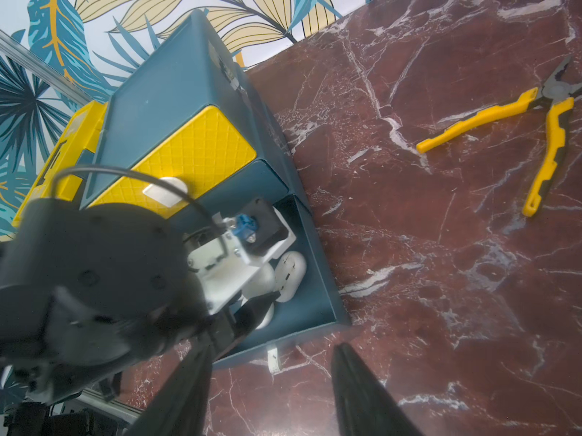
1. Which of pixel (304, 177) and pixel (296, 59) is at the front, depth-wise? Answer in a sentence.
Of pixel (304, 177) and pixel (296, 59), the one in front from the camera's view is pixel (304, 177).
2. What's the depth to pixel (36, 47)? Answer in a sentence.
Looking through the camera, pixel (36, 47) is about 60.6 cm away.
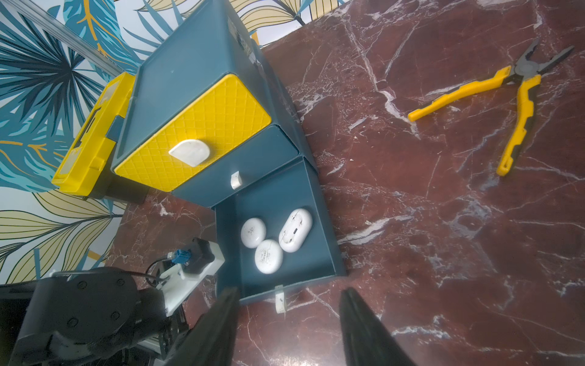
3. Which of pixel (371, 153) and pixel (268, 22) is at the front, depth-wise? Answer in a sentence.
Of pixel (371, 153) and pixel (268, 22), the one in front from the camera's view is pixel (371, 153).
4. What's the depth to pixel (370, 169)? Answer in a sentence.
Looking through the camera, pixel (370, 169) is about 32.3 cm away.
